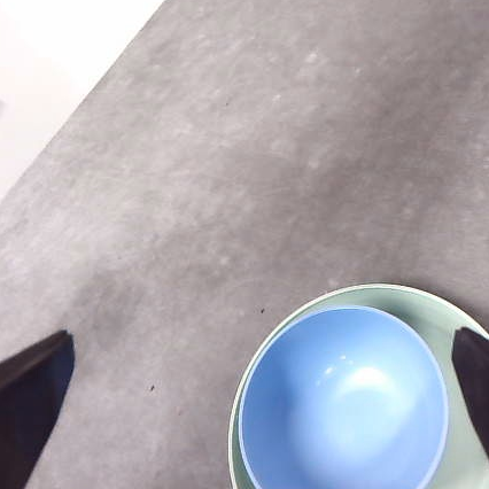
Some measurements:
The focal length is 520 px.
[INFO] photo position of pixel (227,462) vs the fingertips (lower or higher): Lower
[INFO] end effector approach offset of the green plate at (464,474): 138mm
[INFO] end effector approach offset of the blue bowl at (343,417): 193mm
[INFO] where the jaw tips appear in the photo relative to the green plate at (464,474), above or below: Above
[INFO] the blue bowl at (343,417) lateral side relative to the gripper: Right
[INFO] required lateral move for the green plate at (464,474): Right
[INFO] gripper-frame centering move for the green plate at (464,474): 123mm right and 189mm down
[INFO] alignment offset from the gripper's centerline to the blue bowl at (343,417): 58mm right and 195mm down
